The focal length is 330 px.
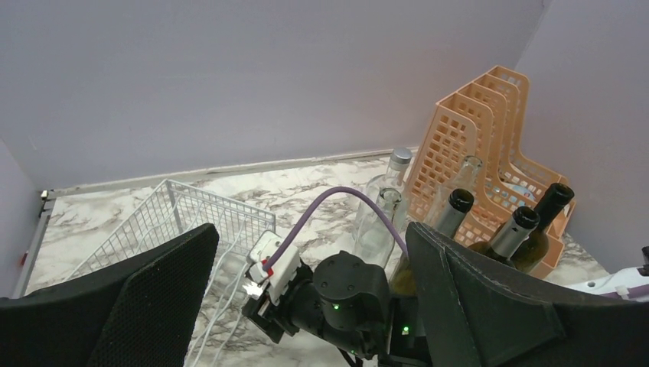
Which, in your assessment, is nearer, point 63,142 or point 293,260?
point 293,260

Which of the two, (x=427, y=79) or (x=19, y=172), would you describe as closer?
(x=19, y=172)

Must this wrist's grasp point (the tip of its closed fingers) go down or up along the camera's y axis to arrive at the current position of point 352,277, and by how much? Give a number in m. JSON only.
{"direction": "down", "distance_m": 0.070}

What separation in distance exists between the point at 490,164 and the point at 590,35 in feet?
1.190

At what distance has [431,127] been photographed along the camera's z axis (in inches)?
25.05

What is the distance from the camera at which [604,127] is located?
0.737 metres

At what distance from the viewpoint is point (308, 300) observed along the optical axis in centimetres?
40.0

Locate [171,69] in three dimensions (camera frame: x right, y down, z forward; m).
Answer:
(-0.297, -0.223, 0.625)

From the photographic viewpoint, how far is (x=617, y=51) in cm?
69.7

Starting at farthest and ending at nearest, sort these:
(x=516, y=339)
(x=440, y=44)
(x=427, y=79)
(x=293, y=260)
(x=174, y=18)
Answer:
(x=427, y=79), (x=440, y=44), (x=174, y=18), (x=293, y=260), (x=516, y=339)

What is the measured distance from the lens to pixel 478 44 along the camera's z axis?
2.683 ft

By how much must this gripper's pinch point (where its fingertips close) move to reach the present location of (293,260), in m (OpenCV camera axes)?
(-0.033, 0.067, 0.241)

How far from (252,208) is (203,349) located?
229 mm

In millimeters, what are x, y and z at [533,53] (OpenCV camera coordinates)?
(544, -354, 867)

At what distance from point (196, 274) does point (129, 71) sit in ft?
2.049

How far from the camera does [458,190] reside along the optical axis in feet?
1.330

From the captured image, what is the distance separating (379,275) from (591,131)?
2.432 feet

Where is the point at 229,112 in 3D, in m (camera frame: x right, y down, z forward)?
(-0.213, -0.164, 0.726)

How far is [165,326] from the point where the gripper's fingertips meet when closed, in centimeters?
6.9

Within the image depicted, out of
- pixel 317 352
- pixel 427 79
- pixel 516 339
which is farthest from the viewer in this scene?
pixel 427 79

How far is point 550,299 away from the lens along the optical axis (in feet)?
0.212

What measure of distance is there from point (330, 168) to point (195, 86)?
1.218ft

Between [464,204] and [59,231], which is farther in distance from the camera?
[59,231]

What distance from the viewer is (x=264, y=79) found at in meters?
0.699

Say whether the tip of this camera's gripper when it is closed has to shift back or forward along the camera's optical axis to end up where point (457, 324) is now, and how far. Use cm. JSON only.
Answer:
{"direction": "back", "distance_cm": 5.3}

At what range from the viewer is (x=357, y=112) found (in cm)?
83.9

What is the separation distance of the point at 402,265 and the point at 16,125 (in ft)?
2.403
